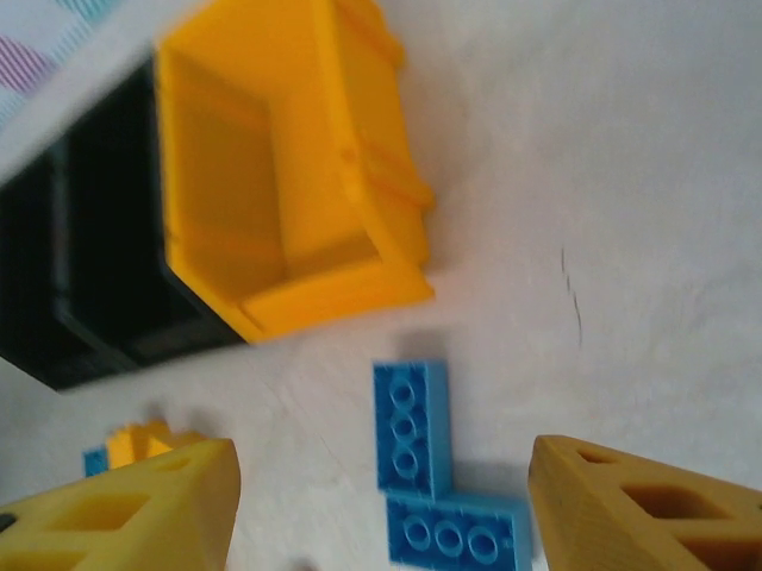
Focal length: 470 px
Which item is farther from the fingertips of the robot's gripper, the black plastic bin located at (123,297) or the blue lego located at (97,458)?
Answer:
blue lego
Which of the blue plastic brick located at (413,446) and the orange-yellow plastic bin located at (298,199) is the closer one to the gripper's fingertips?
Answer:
blue plastic brick
